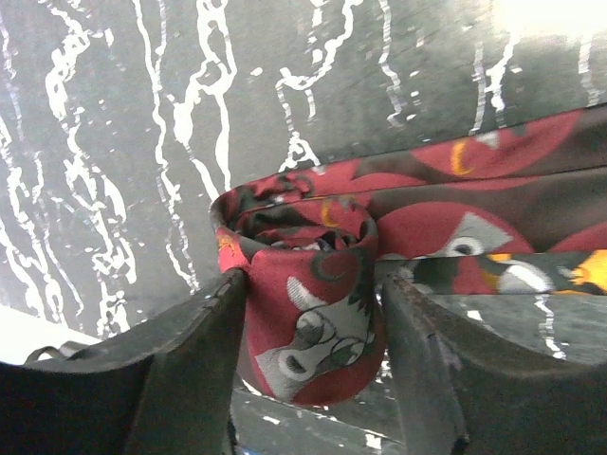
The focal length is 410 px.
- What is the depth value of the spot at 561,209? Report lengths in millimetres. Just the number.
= 145
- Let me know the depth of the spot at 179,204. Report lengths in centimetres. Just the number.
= 25.2
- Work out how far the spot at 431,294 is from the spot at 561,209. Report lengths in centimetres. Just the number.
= 6.8
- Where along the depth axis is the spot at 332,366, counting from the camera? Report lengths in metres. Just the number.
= 0.137
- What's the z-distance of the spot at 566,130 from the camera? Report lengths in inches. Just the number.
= 5.5
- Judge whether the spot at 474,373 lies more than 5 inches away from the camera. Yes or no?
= no
